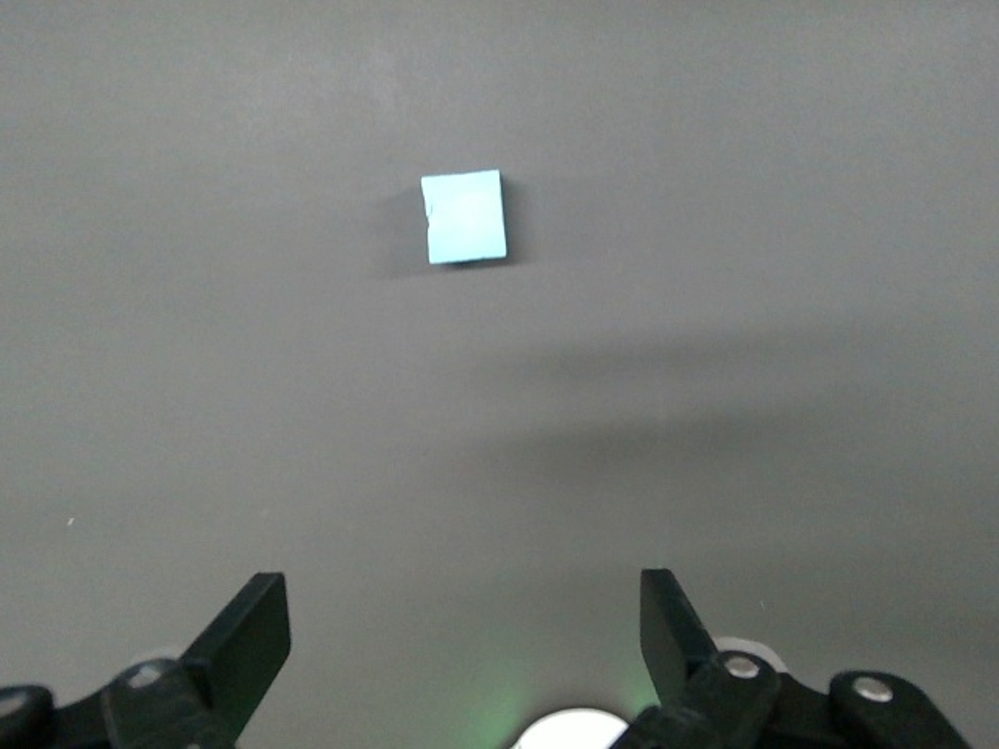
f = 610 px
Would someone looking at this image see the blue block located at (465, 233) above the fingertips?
Yes.
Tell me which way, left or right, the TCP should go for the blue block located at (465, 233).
Left.
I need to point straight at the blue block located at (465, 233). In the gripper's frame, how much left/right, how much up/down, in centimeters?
Move the gripper 2 centimeters left and 15 centimeters up.
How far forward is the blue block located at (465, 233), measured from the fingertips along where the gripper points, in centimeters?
31 centimeters along the approach axis.
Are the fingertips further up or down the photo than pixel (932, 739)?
In the photo, the fingertips appear further up.
